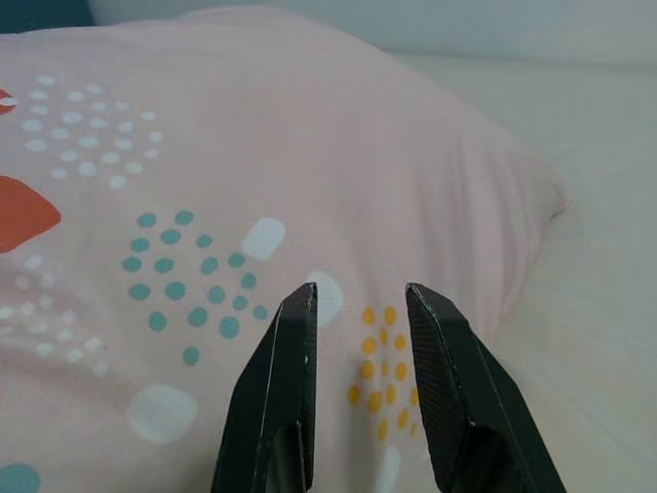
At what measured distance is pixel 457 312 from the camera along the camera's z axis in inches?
3.61

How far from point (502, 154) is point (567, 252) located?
0.114 meters

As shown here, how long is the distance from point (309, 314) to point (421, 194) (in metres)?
0.151

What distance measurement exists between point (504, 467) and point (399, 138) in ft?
0.663

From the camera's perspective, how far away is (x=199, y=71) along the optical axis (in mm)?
221

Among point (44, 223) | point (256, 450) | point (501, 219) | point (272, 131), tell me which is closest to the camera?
point (256, 450)

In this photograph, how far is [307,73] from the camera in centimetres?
25.2

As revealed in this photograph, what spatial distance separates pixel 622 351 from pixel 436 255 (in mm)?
162

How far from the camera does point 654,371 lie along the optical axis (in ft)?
0.849

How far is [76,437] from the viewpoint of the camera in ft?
0.364

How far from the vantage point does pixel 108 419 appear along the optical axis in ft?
0.378

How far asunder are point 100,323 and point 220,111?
12.0 cm

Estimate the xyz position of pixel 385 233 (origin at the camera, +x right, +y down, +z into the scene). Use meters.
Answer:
(0.027, -0.004, 0.194)

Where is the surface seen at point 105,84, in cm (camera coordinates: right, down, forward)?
(-10.4, -7.4, 19.4)

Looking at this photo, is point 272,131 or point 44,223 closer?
point 44,223

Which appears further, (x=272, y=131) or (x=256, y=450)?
(x=272, y=131)

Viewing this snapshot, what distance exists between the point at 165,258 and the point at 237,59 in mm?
148

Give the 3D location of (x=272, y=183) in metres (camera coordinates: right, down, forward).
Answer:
(-0.024, -0.026, 0.183)

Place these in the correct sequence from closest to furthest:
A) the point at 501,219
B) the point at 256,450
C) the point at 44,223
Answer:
the point at 256,450 < the point at 44,223 < the point at 501,219

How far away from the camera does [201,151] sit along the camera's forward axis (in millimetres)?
182

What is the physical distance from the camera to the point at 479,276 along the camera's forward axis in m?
0.236

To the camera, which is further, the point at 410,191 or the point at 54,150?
the point at 410,191

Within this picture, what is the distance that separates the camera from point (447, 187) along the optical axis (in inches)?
9.56
